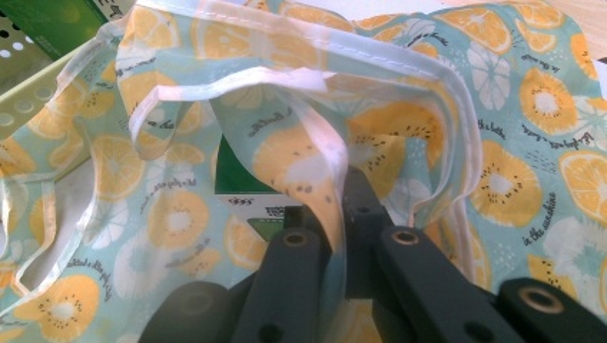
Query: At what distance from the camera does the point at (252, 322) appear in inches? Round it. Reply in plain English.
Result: It's roughly 2 in from the lens.
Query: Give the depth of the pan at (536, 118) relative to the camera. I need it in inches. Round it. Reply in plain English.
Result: I don't see the pan anywhere in the frame.
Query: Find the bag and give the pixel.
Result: (501, 107)
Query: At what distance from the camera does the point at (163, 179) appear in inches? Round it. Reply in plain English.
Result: About 9 in.
